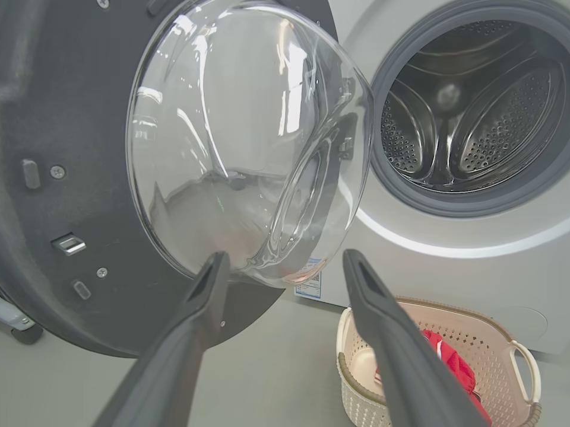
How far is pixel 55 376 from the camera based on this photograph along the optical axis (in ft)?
1.735

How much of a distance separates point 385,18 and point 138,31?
35.8 centimetres

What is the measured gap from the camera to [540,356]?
0.553 meters

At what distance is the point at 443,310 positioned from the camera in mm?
504

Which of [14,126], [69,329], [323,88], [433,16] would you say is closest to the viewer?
[14,126]

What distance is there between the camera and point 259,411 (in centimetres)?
48.4

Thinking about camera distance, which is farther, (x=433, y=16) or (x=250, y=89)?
(x=433, y=16)

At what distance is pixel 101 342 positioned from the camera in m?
0.202

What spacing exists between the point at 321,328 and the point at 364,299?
0.595 meters

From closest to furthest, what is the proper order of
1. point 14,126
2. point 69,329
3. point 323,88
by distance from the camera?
point 14,126 < point 69,329 < point 323,88

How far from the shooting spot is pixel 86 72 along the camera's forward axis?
0.152 meters

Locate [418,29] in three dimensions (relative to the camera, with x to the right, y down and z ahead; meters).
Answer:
(0.182, -0.249, 0.385)

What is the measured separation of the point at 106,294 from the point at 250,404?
40.6 cm

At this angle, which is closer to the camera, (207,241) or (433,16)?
(207,241)

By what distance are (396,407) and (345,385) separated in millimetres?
395

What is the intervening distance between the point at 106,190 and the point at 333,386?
1.661 feet

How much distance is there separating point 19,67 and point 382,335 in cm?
18.8

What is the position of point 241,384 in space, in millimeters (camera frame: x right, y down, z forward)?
(-77, 308, 523)

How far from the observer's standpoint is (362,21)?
1.298 feet

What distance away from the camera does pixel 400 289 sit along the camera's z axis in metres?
0.576

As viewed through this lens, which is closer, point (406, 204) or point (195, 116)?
point (195, 116)

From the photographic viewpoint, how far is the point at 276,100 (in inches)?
9.42

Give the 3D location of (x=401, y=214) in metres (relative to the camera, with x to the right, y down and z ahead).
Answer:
(0.208, 0.004, 0.522)
